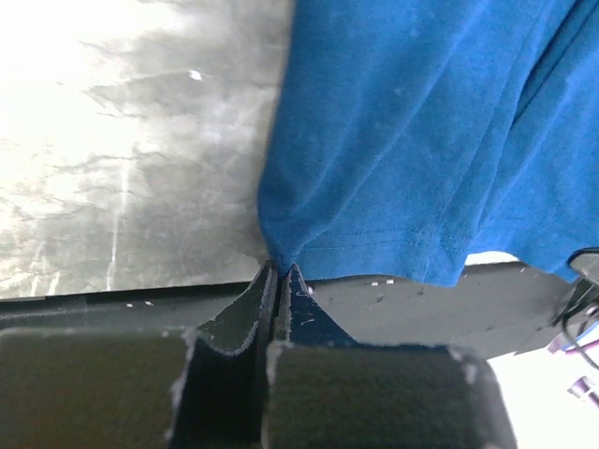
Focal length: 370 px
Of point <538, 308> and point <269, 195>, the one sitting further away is point <538, 308>.
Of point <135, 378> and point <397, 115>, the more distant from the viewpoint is point <397, 115>.
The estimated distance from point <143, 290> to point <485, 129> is 154 mm.
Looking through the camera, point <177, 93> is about 103 mm away.
